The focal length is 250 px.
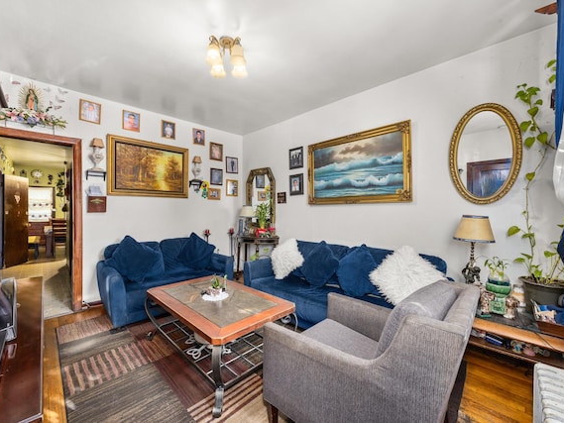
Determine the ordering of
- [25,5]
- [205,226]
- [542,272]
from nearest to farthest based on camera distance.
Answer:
[25,5] < [542,272] < [205,226]

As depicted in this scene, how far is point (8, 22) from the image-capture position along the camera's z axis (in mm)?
1849

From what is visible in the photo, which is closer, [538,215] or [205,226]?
[538,215]

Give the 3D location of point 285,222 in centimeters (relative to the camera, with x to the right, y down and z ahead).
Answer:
(5, 18, 404)

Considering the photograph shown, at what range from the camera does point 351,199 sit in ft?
10.5

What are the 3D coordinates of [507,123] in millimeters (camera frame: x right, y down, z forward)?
(1933, -760, 2210)

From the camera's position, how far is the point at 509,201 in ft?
7.21

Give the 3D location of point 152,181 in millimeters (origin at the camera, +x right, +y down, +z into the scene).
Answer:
(-1935, -441, 3637)

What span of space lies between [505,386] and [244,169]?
4.24 m

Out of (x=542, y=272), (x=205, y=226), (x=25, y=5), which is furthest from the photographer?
(x=205, y=226)

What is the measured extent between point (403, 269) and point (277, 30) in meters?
2.30

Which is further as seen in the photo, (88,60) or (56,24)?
(88,60)

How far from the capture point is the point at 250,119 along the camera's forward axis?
13.0 feet

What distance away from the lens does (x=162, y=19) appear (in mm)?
1869

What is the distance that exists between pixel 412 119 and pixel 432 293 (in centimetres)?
215

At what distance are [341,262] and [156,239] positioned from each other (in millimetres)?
2740

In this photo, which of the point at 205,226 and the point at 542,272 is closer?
the point at 542,272

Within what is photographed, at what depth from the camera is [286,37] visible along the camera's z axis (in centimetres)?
209

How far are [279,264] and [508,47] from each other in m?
2.98

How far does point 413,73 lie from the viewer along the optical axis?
2.71m

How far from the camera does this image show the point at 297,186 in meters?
3.87

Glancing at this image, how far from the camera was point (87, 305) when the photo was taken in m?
3.06

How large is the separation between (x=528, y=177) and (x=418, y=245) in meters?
1.04
